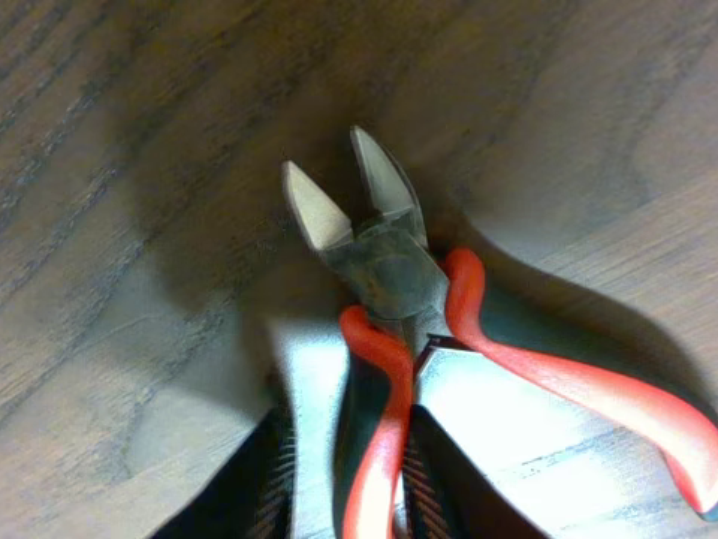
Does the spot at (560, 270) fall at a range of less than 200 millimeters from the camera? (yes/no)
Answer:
yes
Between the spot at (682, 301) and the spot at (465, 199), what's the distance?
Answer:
~46 millimeters
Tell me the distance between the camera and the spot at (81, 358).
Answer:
~88 millimeters
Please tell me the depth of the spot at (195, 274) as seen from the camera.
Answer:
~82 millimeters
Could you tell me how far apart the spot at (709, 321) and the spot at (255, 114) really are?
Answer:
~89 millimeters
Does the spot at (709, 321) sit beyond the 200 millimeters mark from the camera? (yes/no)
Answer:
no
